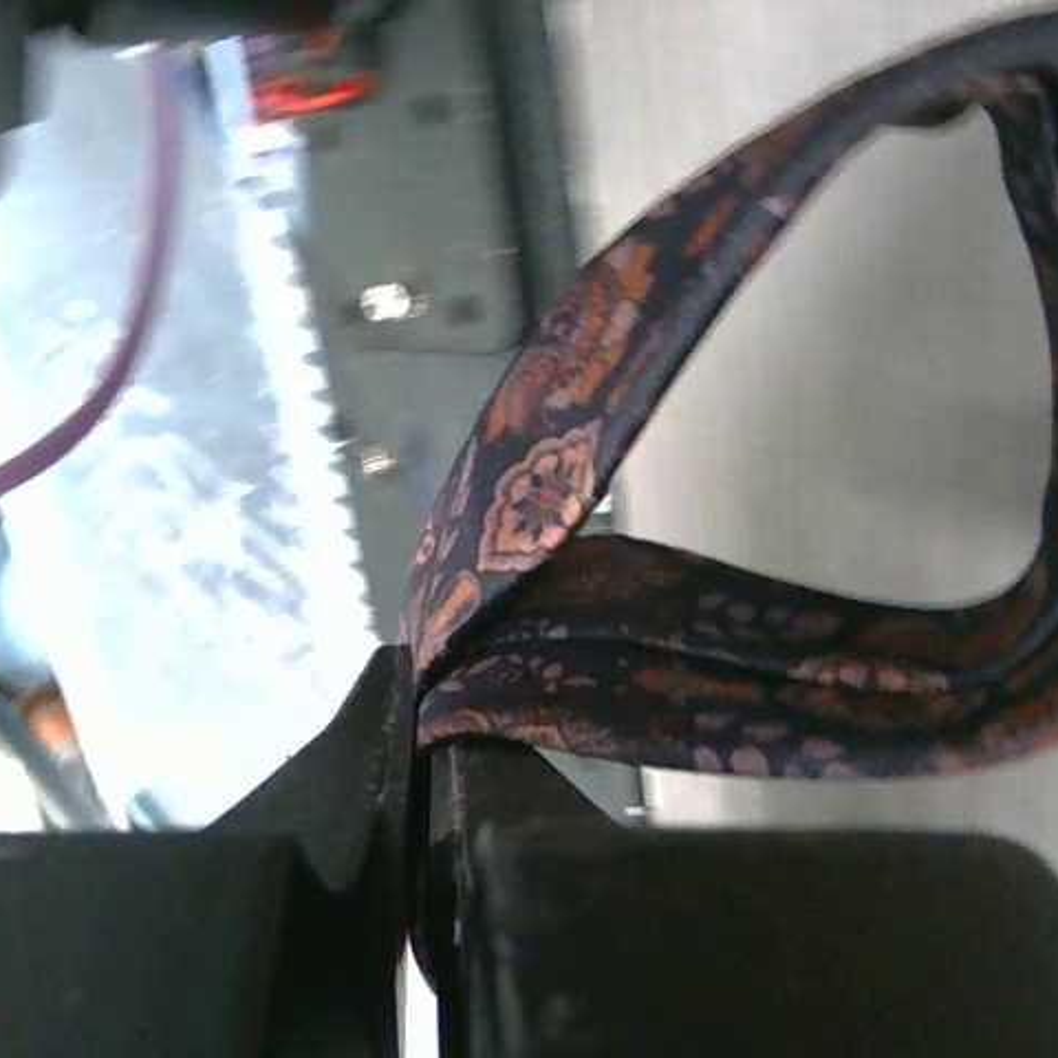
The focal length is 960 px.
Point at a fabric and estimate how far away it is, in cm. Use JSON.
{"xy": [605, 649], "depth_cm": 11.4}
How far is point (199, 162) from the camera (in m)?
0.288
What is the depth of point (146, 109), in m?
0.300
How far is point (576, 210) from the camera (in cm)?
18.4
